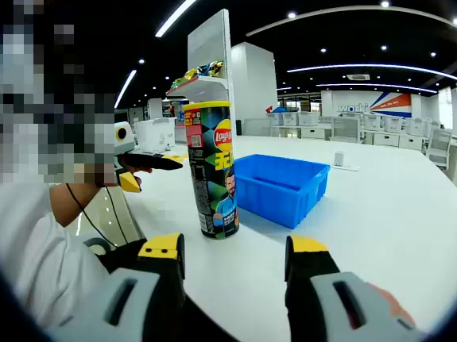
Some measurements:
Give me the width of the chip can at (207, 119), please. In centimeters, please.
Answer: 6.0 cm
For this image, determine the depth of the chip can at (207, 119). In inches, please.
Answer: 8.1 in
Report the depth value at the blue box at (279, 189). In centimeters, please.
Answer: 25.1 cm
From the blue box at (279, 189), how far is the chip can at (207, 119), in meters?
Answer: 0.150 m
